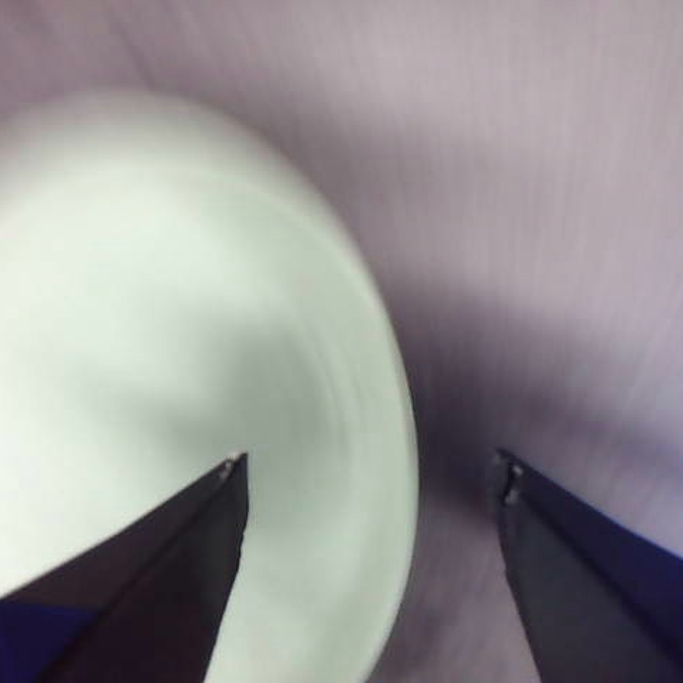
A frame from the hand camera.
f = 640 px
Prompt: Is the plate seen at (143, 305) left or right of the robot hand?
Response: left

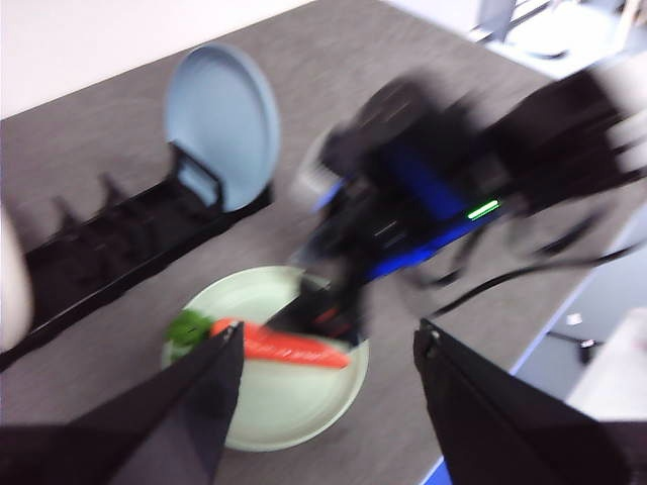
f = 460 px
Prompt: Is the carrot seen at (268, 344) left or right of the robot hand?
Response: left

